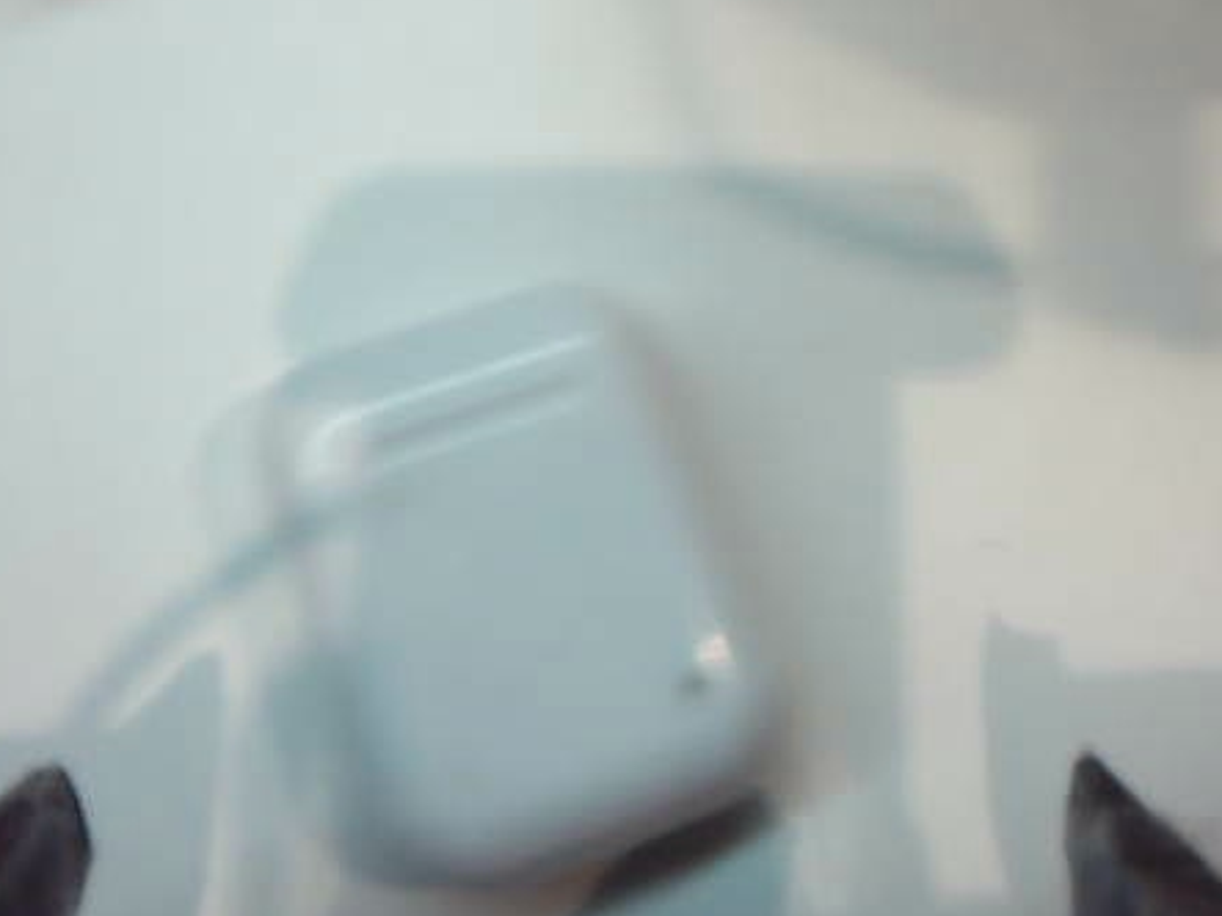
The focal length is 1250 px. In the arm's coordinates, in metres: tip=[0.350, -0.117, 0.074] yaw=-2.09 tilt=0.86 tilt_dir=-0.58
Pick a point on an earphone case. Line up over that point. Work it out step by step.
Earphone case: pixel (517, 600)
Spot straight below the gripper: (571, 802)
Error right in the image ≈ -0.007 m
Error up in the image ≈ 0.020 m
Image right, in the arm's axes = (cos(yaw), sin(yaw)) = (cos(-2.09), sin(-2.09)) = (-0.496, -0.868)
Image up, in the arm's axes = (-sin(yaw), cos(yaw)) = (0.868, -0.496)
Move = error right × image right + error up × image up = -0.007 × (-0.496, -0.868) + 0.020 × (0.868, -0.496) = (0.021, -0.004) m
Target = tip + move = (0.350, -0.117) + (0.021, -0.004) = (0.371, -0.121) m
Length of the move = √(0.021² + (-0.004)²) = 0.021 m
Lined up before moving (within 0.02 m)? 0.021 ≥ 0.02, so no
